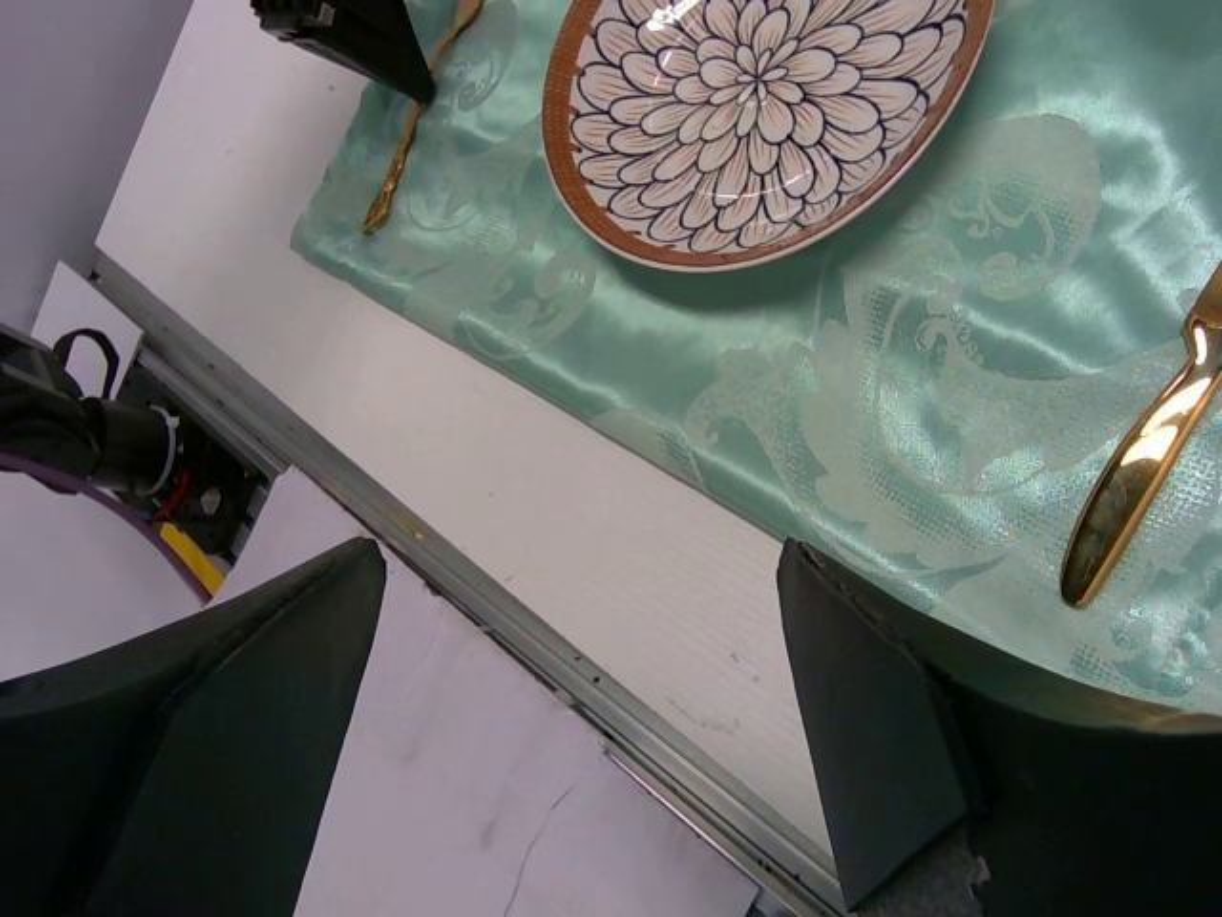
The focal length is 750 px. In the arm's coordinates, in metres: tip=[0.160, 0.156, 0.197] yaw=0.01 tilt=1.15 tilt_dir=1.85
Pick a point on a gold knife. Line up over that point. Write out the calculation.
Gold knife: at (1148, 453)
Where the gripper would land: (826, 584)
Gap right in the picture ≈ 0.113 m
Gap up in the picture ≈ 0.043 m
Picture right, in the arm's axes = (cos(yaw), sin(yaw)) = (cos(0.01), sin(0.01)) = (1.000, 0.010)
Picture up, in the arm's axes = (-sin(yaw), cos(yaw)) = (-0.010, 1.000)
Move = gap right * picture right + gap up * picture up = 0.113 * (1.000, 0.010) + 0.043 * (-0.010, 1.000) = (0.113, 0.044) m
New position = tip + move = (0.160, 0.156) + (0.113, 0.044) = (0.273, 0.200) m
Distance to move = sqrt(0.113^2 + 0.044^2) = 0.121 m
Already lined up (within 0.02 m)? 0.121 >= 0.02, so no
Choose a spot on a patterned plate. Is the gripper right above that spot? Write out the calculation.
Patterned plate: at (718, 132)
Where the gripper would land: (826, 584)
Gap right in the picture ≈ -0.038 m
Gap up in the picture ≈ 0.211 m
Picture right, in the arm's axes = (cos(yaw), sin(yaw)) = (cos(0.01), sin(0.01)) = (1.000, 0.010)
Picture up, in the arm's axes = (-sin(yaw), cos(yaw)) = (-0.010, 1.000)
Move = gap right * picture right + gap up * picture up = -0.038 * (1.000, 0.010) + 0.211 * (-0.010, 1.000) = (-0.040, 0.211) m
New position = tip + move = (0.160, 0.156) + (-0.040, 0.211) = (0.120, 0.367) m
Distance to move = sqrt((-0.040)^2 + 0.211^2) = 0.215 m
Lined up (within 0.02 m)? 0.215 >= 0.02, so no
